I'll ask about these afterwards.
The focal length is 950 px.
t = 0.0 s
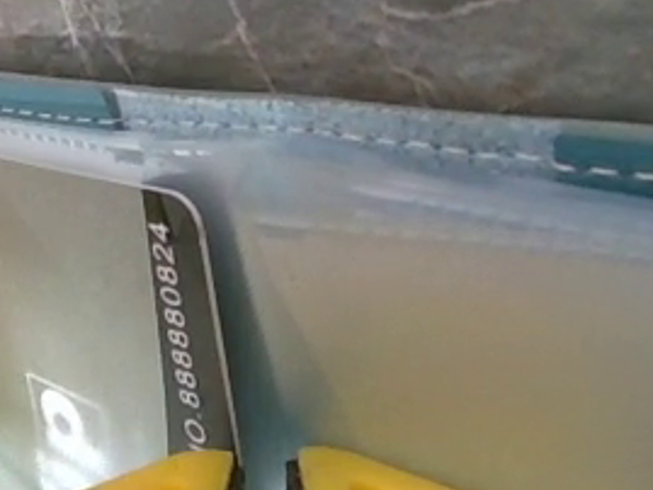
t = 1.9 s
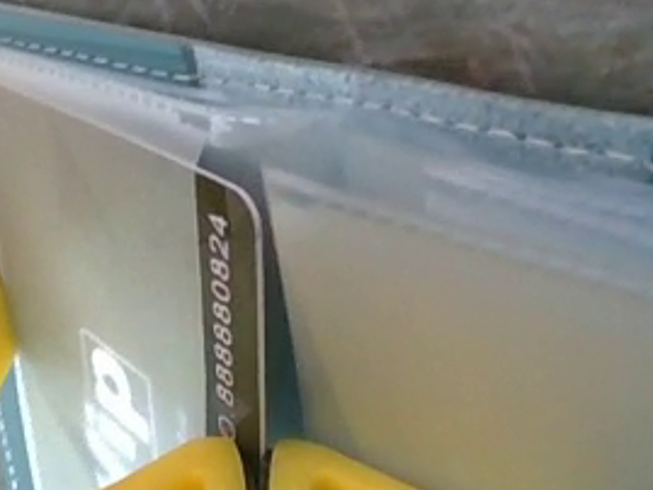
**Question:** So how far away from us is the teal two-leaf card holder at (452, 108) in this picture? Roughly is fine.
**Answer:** 3 inches

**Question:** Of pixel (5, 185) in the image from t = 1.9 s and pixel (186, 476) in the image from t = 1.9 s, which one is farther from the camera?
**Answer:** Pixel (5, 185) in the image from t = 1.9 s

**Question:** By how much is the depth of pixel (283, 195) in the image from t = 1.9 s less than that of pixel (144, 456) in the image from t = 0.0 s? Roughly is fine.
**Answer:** 1 inch

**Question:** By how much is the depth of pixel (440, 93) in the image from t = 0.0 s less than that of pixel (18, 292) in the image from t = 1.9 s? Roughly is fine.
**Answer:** 2 inches

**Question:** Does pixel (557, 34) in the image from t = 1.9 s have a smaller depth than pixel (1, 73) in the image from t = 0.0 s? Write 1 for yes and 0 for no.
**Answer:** 1

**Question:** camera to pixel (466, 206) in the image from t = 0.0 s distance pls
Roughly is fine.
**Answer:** 3 inches

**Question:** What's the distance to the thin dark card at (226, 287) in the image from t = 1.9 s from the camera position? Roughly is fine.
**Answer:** 4 inches

